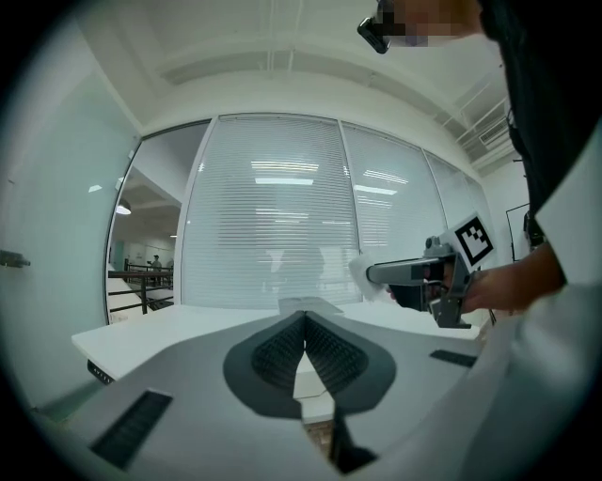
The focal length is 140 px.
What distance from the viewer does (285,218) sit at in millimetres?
820

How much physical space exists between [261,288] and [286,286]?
139mm

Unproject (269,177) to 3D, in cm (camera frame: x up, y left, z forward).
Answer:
(40.7, 21.1, 85.6)

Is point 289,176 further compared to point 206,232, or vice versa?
point 289,176

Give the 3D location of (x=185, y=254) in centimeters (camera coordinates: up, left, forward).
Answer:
(-8.2, 68.3, 69.4)

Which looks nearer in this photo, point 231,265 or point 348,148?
point 231,265

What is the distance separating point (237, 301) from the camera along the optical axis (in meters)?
0.699

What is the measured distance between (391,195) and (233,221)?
1129 mm

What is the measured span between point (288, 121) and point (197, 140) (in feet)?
3.110

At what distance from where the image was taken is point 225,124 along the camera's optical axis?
2.933ft

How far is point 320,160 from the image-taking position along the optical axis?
93.1 centimetres

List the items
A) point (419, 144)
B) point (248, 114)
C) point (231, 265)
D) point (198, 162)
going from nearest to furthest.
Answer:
point (231, 265)
point (198, 162)
point (248, 114)
point (419, 144)

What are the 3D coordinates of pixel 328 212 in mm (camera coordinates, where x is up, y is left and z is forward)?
(171, -164, 862)

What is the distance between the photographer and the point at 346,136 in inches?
40.11

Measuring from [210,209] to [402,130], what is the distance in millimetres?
2037

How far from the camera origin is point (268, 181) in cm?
84.9

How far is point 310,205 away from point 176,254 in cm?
86.7

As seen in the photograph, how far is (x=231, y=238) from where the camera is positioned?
2.481 feet

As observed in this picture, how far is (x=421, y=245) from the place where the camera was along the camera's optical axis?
93.2 centimetres

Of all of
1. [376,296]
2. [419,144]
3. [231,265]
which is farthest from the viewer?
[419,144]

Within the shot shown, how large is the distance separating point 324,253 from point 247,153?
0.856m

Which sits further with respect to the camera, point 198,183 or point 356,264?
point 198,183

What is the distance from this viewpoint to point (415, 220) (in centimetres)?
96.4
